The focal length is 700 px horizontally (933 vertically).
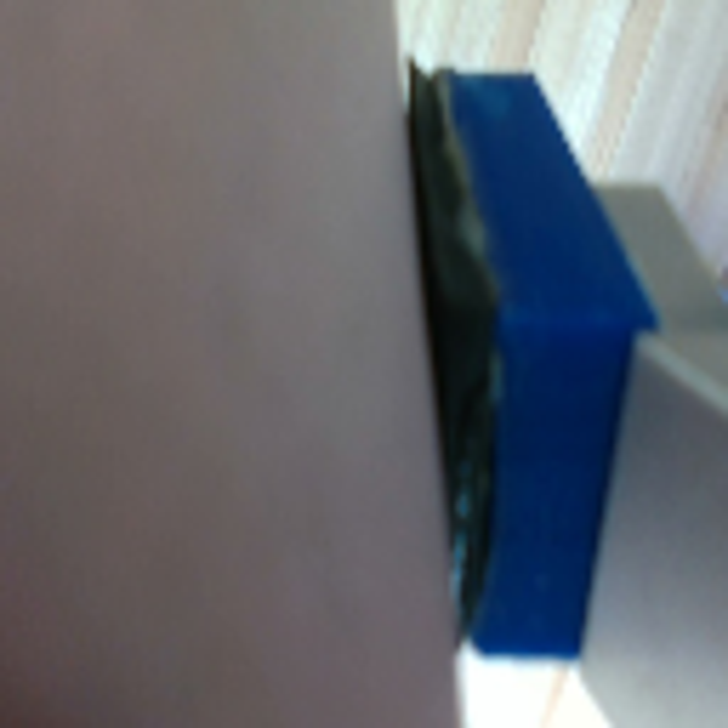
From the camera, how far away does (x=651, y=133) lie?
629 millimetres

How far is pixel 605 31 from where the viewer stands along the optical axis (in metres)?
0.605

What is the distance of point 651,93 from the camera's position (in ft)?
2.037

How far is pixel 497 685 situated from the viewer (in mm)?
746

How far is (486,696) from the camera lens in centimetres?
74.7

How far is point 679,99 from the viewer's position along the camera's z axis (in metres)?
0.625

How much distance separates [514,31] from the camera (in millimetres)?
597

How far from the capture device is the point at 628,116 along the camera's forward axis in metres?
0.623

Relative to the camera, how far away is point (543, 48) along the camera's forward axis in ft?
1.978
